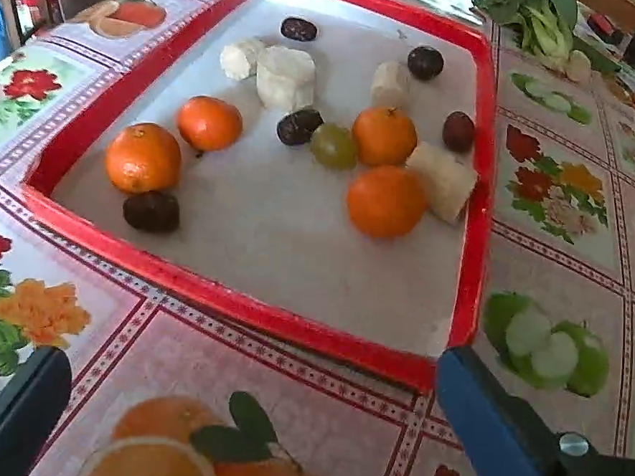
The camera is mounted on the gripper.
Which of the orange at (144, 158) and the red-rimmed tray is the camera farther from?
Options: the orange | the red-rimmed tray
the red-rimmed tray
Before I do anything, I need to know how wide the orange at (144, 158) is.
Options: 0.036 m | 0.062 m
0.036 m
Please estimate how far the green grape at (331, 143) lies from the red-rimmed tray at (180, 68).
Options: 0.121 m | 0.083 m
0.121 m
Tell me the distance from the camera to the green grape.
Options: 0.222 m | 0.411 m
0.222 m
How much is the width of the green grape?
0.024 m
